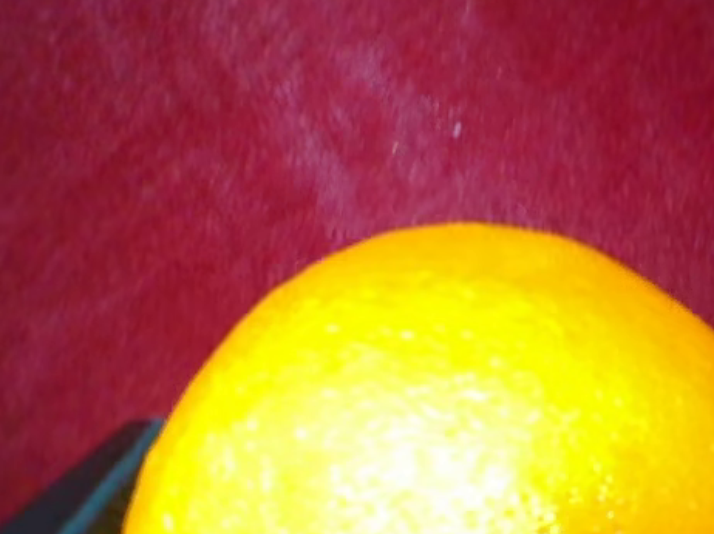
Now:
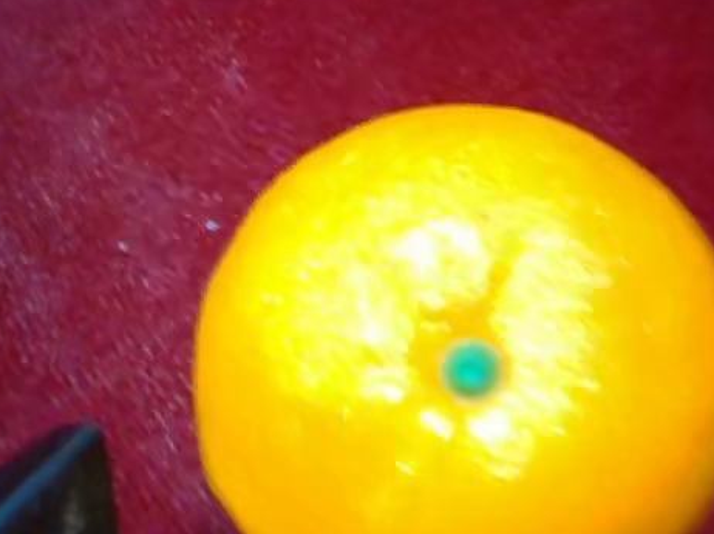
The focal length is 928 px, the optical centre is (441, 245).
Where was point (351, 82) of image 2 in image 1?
[558, 16]
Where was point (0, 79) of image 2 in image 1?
[300, 27]
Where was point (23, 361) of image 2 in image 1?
[328, 234]
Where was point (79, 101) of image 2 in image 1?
[357, 41]
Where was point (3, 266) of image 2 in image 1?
[311, 164]
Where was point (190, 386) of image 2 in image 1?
hidden
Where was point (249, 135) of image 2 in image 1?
[482, 60]
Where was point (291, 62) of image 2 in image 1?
[511, 3]
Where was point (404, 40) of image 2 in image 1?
out of view
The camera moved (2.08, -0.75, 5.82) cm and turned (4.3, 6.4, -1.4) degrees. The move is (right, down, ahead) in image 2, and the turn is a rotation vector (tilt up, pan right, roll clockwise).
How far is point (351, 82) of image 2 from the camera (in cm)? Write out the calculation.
Match in image 1: (558, 16)
Lens distortion: small
Corrected for the turn = (558, 16) rotated by (-4.3, -6.4, 1.4) degrees = (457, 92)
Parallax in x = 457 - 351 = 106 px
Pixels from centre = 457 - 441 = 16 px
Depth = (focal length × move right - pixels from centre × move ahead) / parallax = (928 × 2.08 - 16 × 5.82) / 106 = (1930.24 - 93.12) / 106 = 1837.12 / 106 = 17.3 cm
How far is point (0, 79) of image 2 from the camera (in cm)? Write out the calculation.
Match in image 1: (300, 27)
Lens distortion: small
Corrected for the turn = (300, 27) rotated by (-4.3, -6.4, 1.4) degrees = (199, 91)
Parallax in x = 199 - 0 = 199 px
Pixels from centre = 199 - 441 = -242 px
Depth = (focal length × move right - pixels from centre × move ahead) / parallax = (928 × 2.08 - (-242) × 5.82) / 199 = (1930.24 - (-1408.44)) / 199 = 3338.68 / 199 = 16.8 cm
